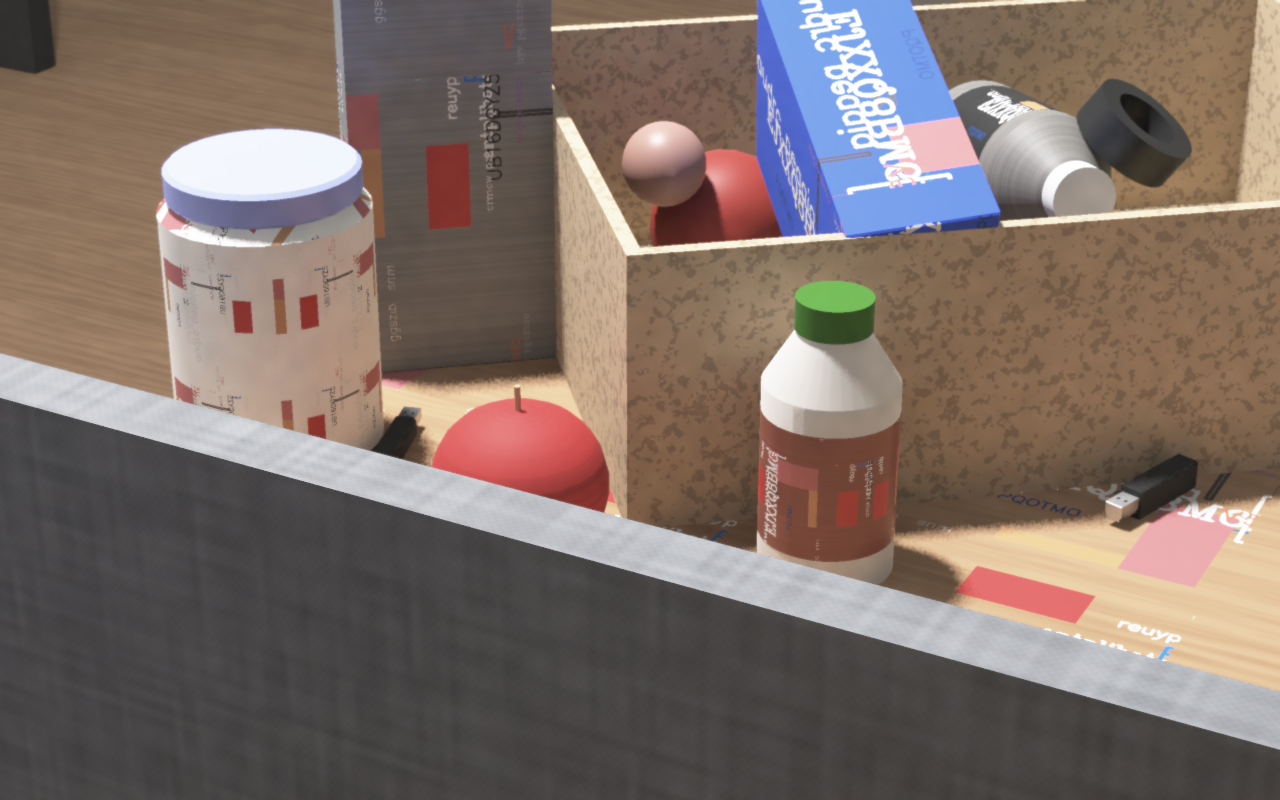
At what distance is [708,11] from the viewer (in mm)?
4336

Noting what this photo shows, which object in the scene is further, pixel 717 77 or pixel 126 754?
pixel 717 77

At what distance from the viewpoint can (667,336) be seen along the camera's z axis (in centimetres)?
92.3

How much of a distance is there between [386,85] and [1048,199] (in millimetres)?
299

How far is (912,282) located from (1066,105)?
0.345m

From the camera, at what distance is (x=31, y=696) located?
2.040ft

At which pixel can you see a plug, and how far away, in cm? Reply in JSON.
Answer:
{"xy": [400, 433], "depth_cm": 101.2}

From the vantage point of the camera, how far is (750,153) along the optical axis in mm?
1216

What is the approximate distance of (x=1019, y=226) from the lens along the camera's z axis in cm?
93.3

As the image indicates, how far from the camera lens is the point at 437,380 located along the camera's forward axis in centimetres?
108.4

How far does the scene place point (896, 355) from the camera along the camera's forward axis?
947mm

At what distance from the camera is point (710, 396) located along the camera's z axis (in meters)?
0.938

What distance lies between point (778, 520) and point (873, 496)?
38mm

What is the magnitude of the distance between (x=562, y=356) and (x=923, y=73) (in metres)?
0.219

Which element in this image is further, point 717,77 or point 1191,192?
point 1191,192

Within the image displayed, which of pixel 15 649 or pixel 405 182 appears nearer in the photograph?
pixel 15 649

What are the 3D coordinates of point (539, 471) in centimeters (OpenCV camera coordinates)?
(-3.8, 2.7, 89.0)

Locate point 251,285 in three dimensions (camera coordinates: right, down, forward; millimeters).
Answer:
(-155, -46, 946)
